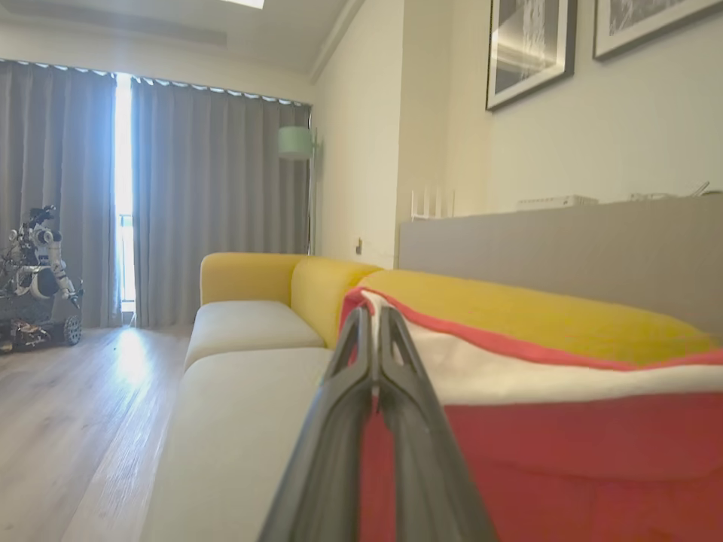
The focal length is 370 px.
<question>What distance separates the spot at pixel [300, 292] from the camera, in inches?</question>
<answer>91.7 inches from the camera.</answer>
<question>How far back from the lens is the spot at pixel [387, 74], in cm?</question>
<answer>I'd say 195.7 centimetres.</answer>
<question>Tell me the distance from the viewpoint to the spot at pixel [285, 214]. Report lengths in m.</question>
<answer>3.601 metres from the camera.</answer>
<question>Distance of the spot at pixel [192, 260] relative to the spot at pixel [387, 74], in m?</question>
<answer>Around 2.338 metres.</answer>
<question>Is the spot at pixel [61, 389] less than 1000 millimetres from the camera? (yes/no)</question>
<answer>no</answer>
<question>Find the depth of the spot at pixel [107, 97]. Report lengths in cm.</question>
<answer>Close to 303.7 centimetres.</answer>
